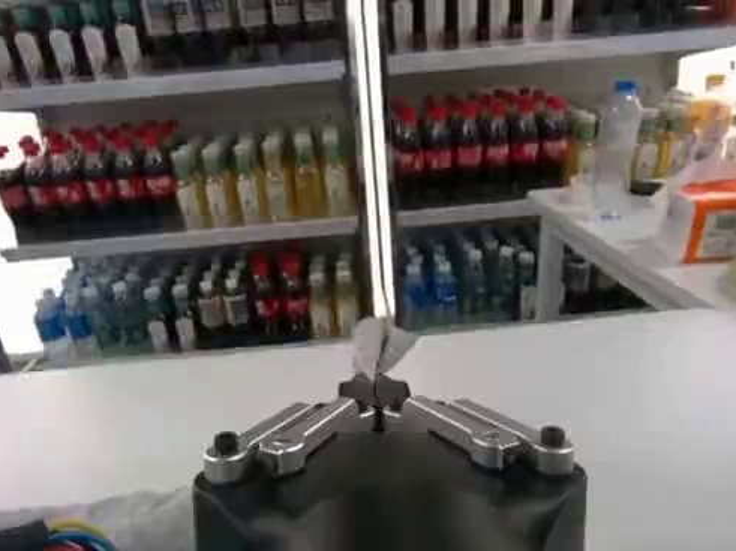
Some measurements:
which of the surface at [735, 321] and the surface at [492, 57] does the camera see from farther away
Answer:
surface at [492, 57]
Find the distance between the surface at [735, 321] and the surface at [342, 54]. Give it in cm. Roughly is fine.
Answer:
95
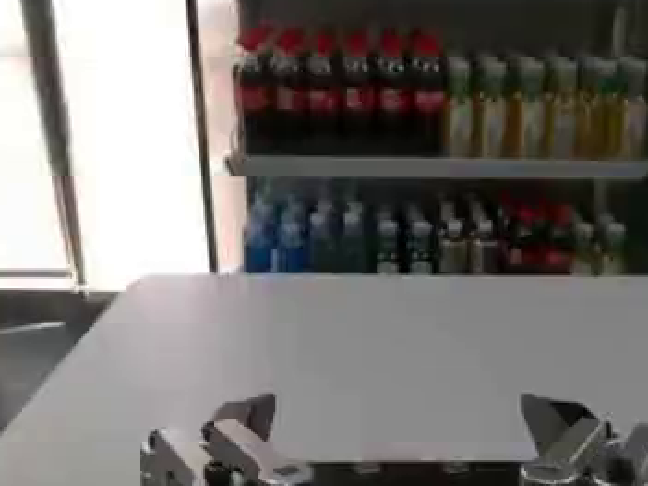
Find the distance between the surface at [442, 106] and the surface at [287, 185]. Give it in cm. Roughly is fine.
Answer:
46
